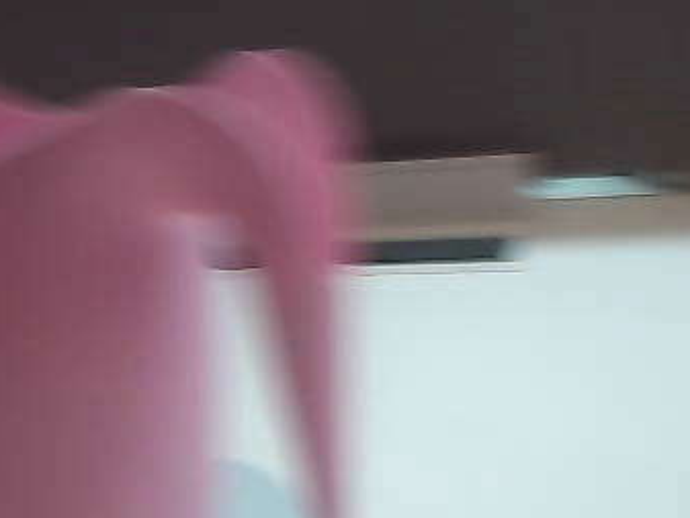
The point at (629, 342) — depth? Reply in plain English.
The depth of the point at (629, 342) is 19.7 inches.
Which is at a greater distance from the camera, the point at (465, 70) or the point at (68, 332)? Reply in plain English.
Ranking the point at (465, 70) and the point at (68, 332) by depth, the farther comes out as the point at (465, 70).
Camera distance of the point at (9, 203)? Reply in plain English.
From the lens, the point at (9, 203) is about 10.1 inches away.
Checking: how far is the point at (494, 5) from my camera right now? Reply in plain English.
The distance between the camera and the point at (494, 5) comes out to 28.7 inches.
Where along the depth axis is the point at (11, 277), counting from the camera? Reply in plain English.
The depth at the point at (11, 277) is 10.5 inches.
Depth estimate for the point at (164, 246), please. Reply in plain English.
The depth at the point at (164, 246) is 11.3 inches.
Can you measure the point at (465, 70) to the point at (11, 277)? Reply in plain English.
In the real scene, the point at (465, 70) and the point at (11, 277) are separated by 21.5 inches, point to point.
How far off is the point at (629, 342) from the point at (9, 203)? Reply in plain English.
The Euclidean distance from the point at (9, 203) to the point at (629, 342) measures 13.8 inches.
